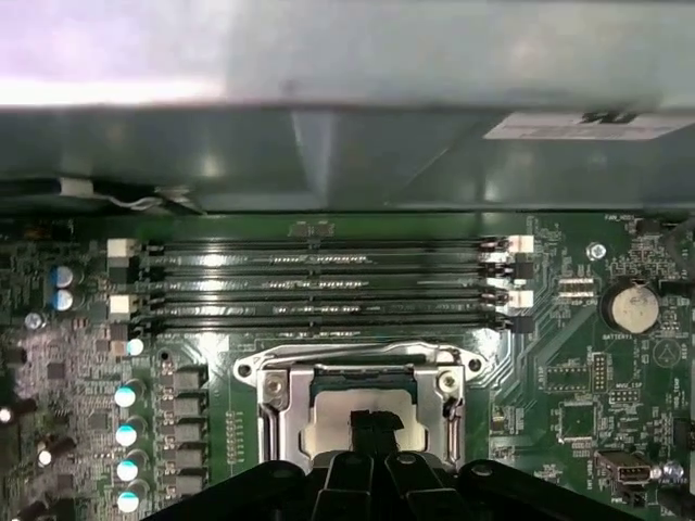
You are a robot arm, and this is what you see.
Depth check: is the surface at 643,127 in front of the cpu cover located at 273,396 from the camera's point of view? yep
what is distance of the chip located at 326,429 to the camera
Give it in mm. 169 mm.
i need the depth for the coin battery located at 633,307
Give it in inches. That's 6.9 in.
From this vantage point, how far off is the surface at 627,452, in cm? About 18.2 cm.
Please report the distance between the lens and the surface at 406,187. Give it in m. Maybe 0.127 m.
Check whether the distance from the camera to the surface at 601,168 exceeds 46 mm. yep
